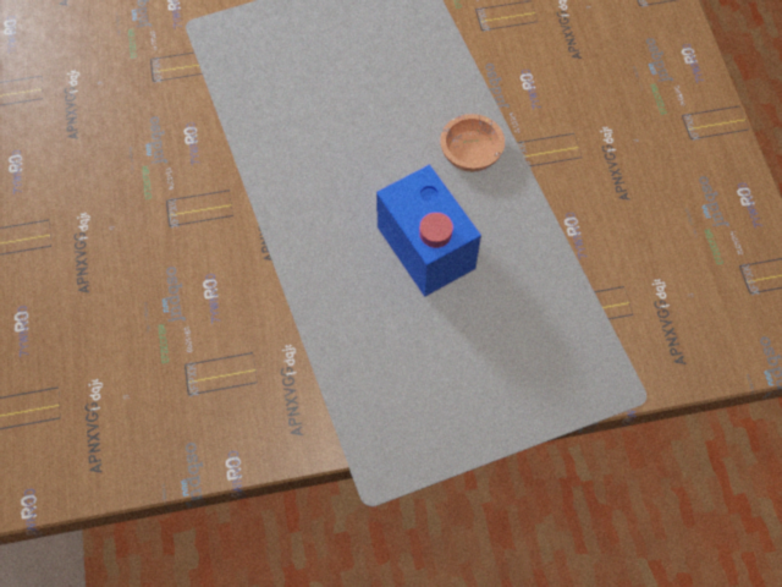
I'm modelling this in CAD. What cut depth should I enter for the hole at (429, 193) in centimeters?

0.4 centimetres

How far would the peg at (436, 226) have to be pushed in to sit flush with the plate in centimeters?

1.2 centimetres

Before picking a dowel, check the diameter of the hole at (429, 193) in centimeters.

1.5 centimetres

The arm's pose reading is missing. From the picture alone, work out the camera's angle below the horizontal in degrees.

65°

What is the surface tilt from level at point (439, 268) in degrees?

90°

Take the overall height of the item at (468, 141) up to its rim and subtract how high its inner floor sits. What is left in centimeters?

1.3 centimetres

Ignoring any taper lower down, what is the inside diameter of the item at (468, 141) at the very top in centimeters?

4.6 centimetres

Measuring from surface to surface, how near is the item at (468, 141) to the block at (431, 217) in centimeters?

3.7 centimetres

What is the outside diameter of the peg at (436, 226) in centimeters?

2.6 centimetres

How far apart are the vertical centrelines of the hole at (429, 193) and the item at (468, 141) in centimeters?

8.9 centimetres

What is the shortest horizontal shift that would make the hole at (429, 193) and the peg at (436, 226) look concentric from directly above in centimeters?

3.7 centimetres

